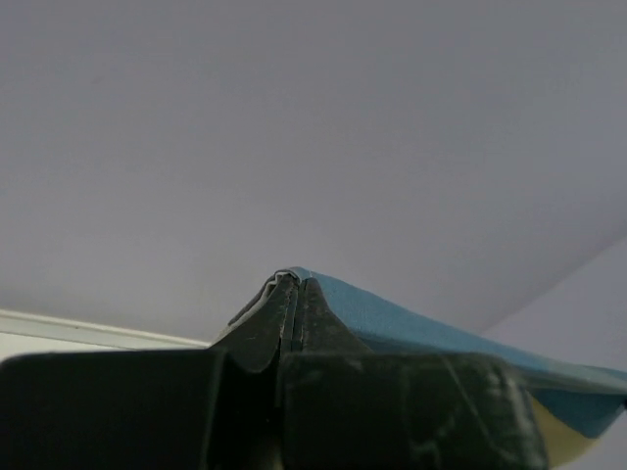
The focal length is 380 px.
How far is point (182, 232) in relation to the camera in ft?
1.547

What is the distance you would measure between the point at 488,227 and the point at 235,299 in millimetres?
407

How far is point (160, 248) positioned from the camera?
482mm

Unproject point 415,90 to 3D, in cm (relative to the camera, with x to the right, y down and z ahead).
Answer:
(10.6, -15.9, 40.4)

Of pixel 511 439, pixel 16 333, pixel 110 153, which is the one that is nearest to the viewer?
pixel 511 439

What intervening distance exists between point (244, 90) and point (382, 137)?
0.163 m

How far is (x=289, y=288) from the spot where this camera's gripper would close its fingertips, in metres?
0.023

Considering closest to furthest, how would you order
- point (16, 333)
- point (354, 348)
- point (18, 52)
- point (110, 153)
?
point (354, 348) < point (18, 52) < point (110, 153) < point (16, 333)

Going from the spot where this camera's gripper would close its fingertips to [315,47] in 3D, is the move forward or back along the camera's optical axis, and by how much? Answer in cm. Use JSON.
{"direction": "forward", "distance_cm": 20.3}

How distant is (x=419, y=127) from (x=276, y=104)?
168 mm

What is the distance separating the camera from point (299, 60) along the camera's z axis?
0.357 m

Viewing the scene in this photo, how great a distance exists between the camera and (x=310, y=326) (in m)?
0.093

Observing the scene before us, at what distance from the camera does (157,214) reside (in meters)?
0.445

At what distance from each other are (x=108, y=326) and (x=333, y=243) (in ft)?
1.172

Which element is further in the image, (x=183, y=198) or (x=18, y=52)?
(x=183, y=198)

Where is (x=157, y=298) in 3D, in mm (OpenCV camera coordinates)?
(-228, 82, 546)

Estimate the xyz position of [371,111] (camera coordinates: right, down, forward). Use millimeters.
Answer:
(60, -139, 411)

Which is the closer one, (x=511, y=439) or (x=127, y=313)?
(x=511, y=439)

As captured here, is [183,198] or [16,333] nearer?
[183,198]

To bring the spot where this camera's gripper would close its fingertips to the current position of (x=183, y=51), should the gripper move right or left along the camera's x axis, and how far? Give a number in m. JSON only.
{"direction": "left", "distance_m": 0.109}

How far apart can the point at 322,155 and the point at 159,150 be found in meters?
0.174

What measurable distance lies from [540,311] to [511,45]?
581mm

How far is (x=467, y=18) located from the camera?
0.365 meters

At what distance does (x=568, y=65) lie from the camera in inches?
16.69

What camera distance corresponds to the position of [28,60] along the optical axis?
310 millimetres

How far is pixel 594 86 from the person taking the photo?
45.1cm

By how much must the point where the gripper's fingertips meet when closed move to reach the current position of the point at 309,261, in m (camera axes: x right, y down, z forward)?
(-0.005, 0.015, 0.412)
